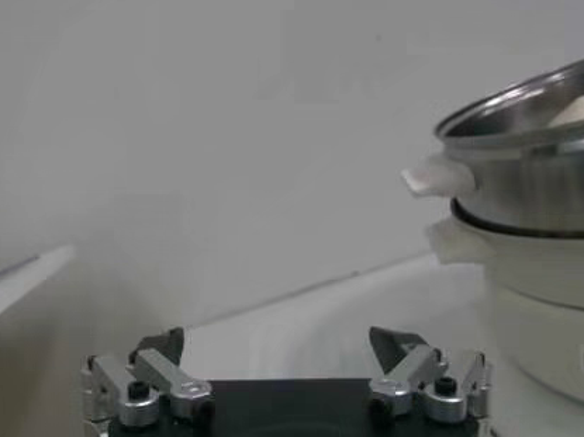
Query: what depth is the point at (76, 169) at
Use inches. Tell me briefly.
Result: The estimated depth of the point at (76, 169) from the camera is 27.1 in.
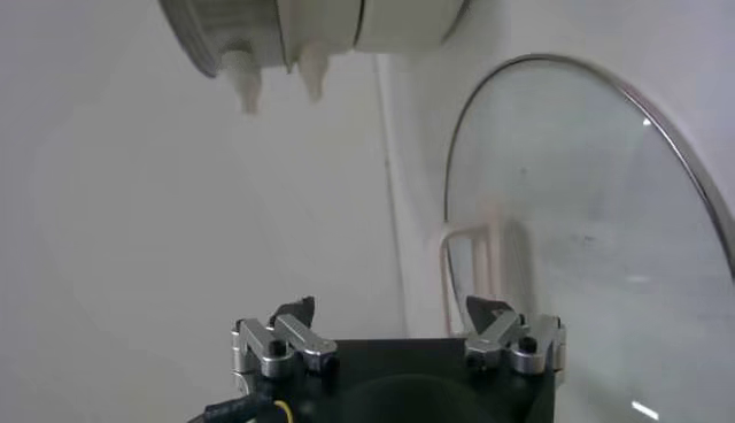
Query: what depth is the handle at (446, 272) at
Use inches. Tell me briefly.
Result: The estimated depth of the handle at (446, 272) from the camera is 17.2 in.
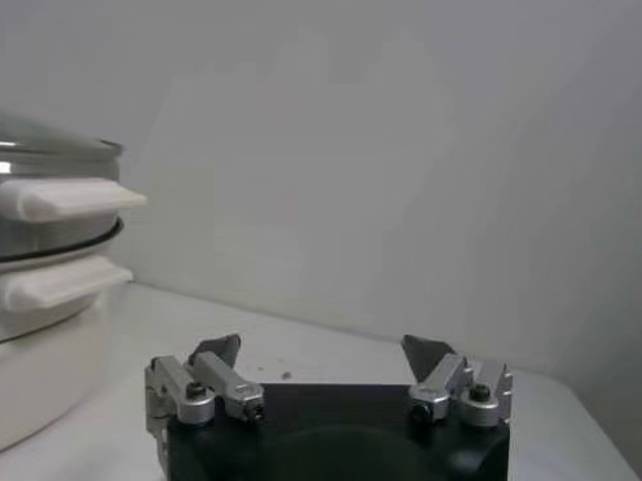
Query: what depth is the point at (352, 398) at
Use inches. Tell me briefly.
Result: The estimated depth of the point at (352, 398) from the camera is 6.3 in.
